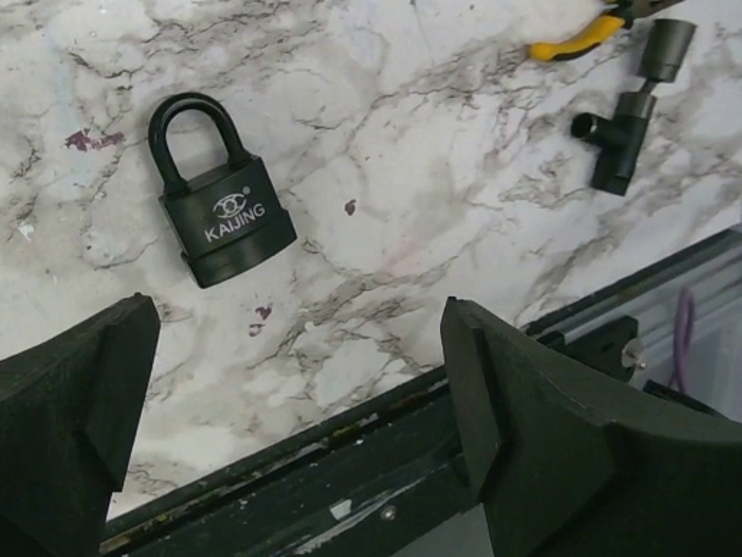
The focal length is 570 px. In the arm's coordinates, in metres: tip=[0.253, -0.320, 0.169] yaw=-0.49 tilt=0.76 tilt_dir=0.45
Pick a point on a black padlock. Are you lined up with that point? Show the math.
Black padlock: pixel (227, 218)
Going straight down, the gripper lands at: (168, 209)
Gap right in the picture ≈ 0.026 m
Gap up in the picture ≈ -0.006 m
Picture right, in the arm's axes = (cos(yaw), sin(yaw)) = (cos(-0.49), sin(-0.49)) = (0.882, -0.471)
Picture up, in the arm's axes = (-sin(yaw), cos(yaw)) = (0.471, 0.882)
Move = gap right * picture right + gap up * picture up = 0.026 * (0.882, -0.471) + (-0.006) * (0.471, 0.882) = (0.020, -0.018) m
Goal = tip + move = (0.253, -0.320) + (0.020, -0.018) = (0.273, -0.338) m
Length of the move = sqrt(0.020^2 + (-0.018)^2) = 0.027 m
Lined up (within 0.02 m)? 0.027 >= 0.02, so no
